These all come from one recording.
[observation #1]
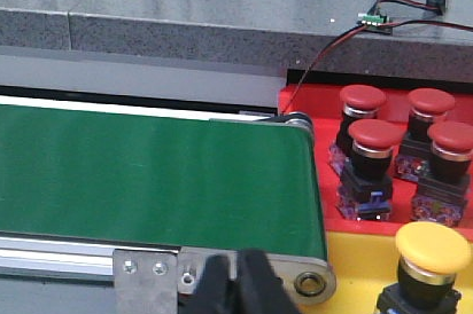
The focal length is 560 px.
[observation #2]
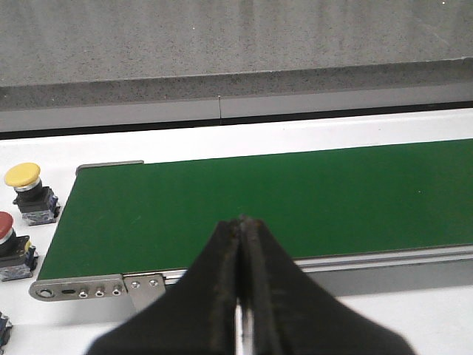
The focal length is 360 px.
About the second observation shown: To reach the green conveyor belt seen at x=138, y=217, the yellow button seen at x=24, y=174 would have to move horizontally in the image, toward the right.
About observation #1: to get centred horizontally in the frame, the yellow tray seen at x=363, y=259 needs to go left.
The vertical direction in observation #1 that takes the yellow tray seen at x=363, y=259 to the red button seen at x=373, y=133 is up.
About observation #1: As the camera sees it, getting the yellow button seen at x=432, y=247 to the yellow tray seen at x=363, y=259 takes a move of 0.015 m to the left, 0.024 m down and 0.086 m forward.
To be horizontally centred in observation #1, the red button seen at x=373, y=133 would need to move left.
